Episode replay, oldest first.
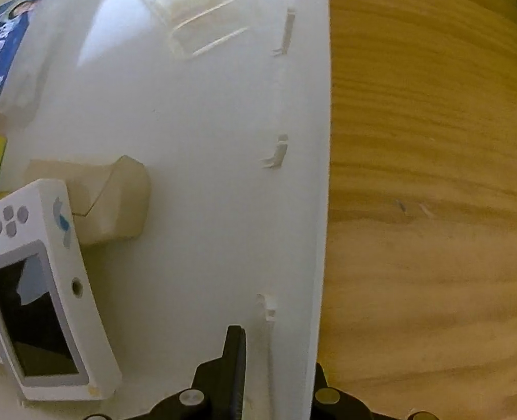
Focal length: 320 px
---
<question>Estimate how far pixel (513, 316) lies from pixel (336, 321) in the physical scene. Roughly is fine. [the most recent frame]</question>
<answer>278 millimeters.</answer>
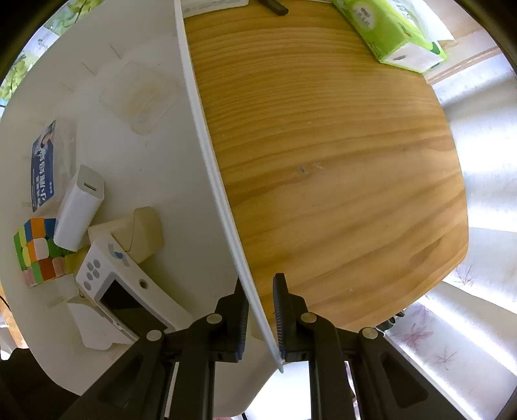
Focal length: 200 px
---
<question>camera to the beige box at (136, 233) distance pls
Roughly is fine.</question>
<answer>272 millimeters.</answer>
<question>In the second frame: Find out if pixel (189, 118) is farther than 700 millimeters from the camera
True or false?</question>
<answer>False.</answer>
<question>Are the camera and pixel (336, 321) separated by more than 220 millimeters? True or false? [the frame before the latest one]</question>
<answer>True.</answer>
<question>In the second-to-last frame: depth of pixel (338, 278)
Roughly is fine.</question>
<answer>336 millimeters.</answer>
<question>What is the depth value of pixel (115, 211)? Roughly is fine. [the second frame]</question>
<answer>316 millimeters.</answer>
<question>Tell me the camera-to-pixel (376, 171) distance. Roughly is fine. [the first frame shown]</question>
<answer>344 millimeters.</answer>
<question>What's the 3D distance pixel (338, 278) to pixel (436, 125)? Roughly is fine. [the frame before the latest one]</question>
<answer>229 millimeters.</answer>
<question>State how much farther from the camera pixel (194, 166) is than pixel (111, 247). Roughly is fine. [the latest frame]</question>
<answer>79 millimeters.</answer>
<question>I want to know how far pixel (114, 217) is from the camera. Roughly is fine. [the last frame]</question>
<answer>316 millimeters.</answer>
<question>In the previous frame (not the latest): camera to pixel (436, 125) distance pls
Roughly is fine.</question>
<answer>346 millimeters.</answer>
